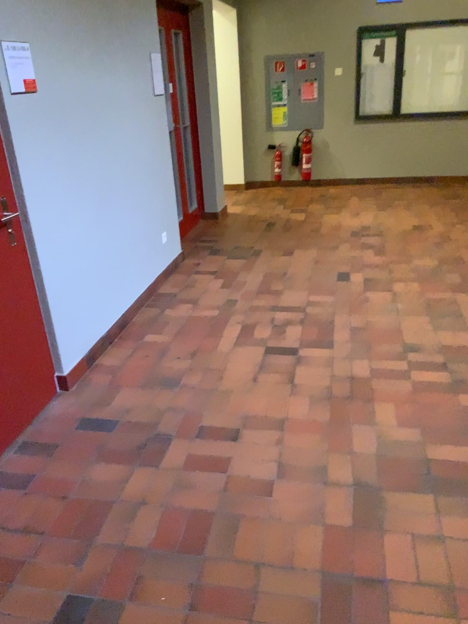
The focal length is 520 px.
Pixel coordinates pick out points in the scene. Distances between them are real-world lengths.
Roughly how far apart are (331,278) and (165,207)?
1450mm

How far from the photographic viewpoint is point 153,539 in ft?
6.08

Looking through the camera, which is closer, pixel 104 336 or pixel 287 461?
pixel 287 461

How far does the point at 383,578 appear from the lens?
166cm

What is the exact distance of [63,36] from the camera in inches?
105

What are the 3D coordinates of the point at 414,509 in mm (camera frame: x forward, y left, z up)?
(1900, -666, -750)

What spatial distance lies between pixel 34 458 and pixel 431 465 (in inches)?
66.9

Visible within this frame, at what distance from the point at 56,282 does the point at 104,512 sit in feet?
3.96

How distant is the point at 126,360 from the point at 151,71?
2203 mm

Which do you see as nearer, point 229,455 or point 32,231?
point 229,455

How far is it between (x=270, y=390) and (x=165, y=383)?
0.57m

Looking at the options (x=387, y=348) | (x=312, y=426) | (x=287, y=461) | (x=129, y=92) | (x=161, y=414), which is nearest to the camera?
(x=287, y=461)

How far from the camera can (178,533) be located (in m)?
1.87

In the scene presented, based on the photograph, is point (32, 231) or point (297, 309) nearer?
point (32, 231)

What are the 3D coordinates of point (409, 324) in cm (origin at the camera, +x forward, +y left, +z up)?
(327, -111, -12)

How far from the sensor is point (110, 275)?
328 centimetres

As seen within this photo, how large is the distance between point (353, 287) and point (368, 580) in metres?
2.50

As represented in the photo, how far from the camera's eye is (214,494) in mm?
2033

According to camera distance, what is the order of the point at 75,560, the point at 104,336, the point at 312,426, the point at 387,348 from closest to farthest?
1. the point at 75,560
2. the point at 312,426
3. the point at 387,348
4. the point at 104,336

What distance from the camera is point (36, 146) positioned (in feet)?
8.07

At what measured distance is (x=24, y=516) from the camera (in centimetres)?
200

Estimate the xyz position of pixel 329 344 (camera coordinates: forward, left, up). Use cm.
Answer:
(311, -58, -23)

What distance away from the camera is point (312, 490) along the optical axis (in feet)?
6.63
